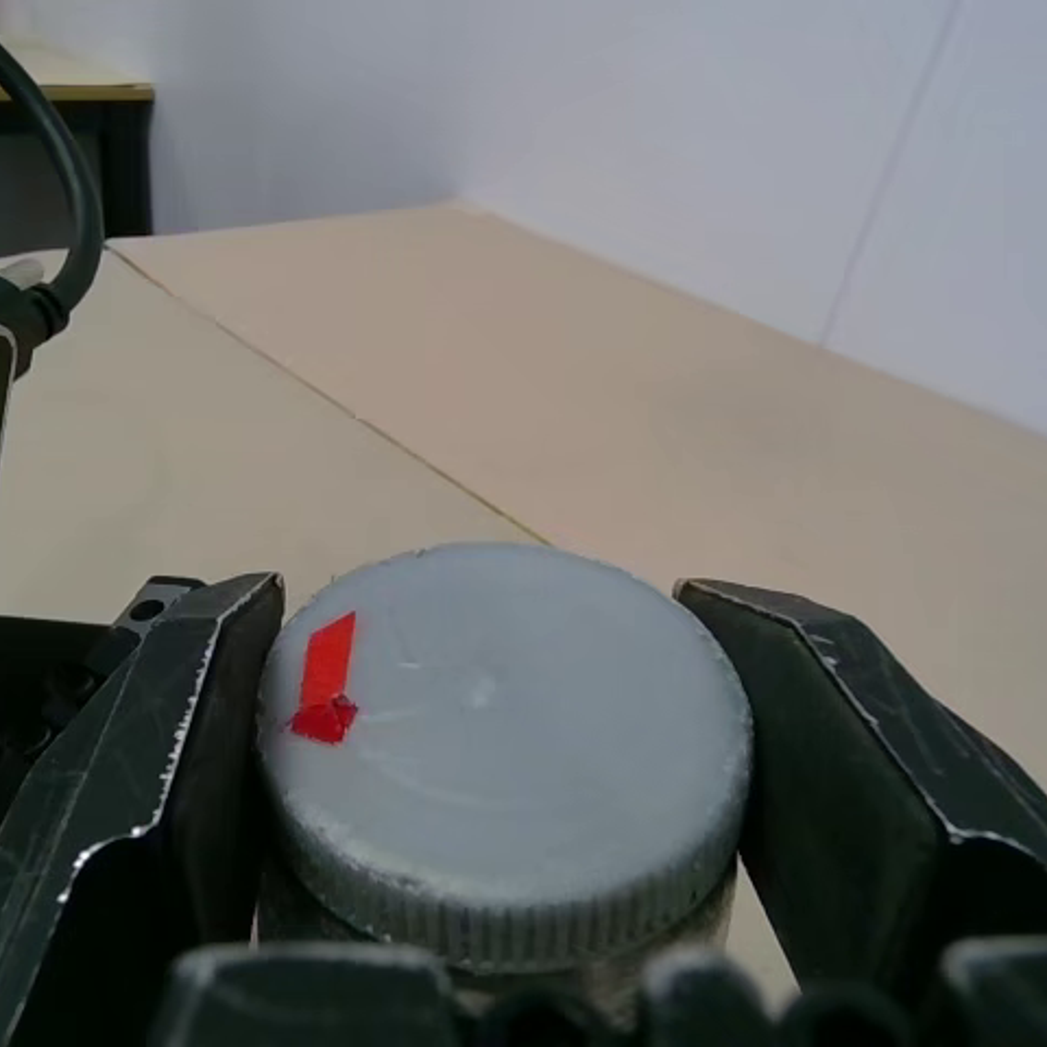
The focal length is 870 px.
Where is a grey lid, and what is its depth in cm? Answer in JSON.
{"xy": [524, 805], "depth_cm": 7.0}
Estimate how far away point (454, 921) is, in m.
0.065
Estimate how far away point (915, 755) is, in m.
0.062
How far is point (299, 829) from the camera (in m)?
0.071
